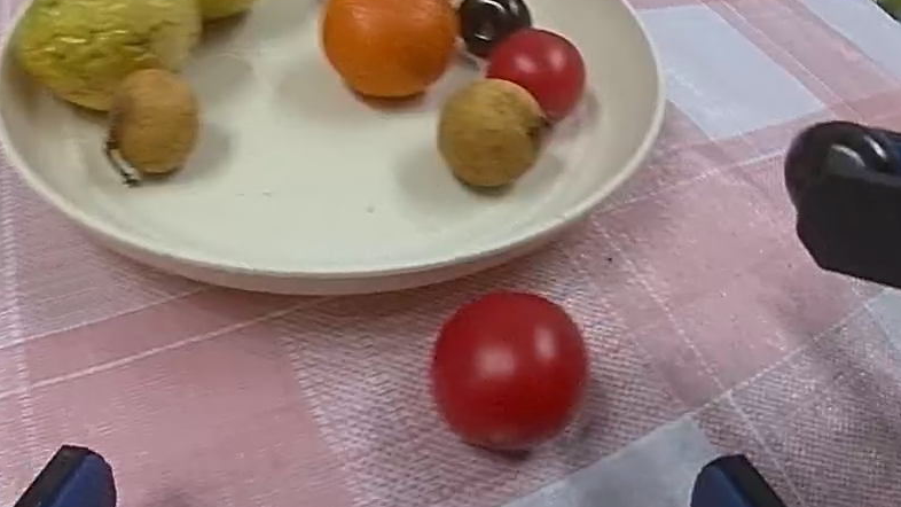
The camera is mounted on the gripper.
Q1. Let's figure out how wide the red tomato at <510, 364> is. Use cm.
A1. 3.0 cm

Q2. farther from camera: the red tomato at <510, 364> or the cream plate at <306, 188>?
A2. The cream plate

